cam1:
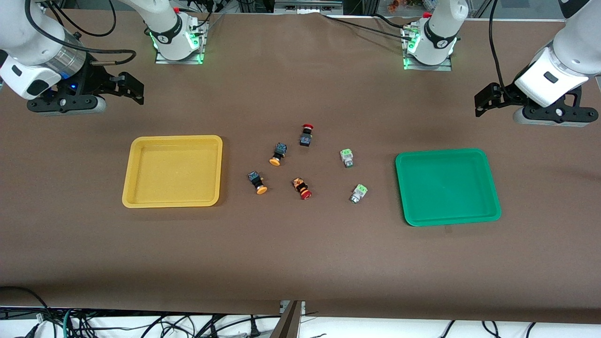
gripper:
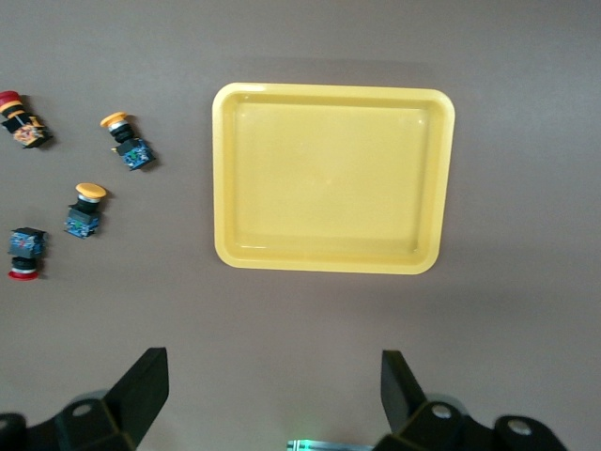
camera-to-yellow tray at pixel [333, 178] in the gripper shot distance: 54.2 cm
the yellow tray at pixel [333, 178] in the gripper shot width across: 33.1 cm
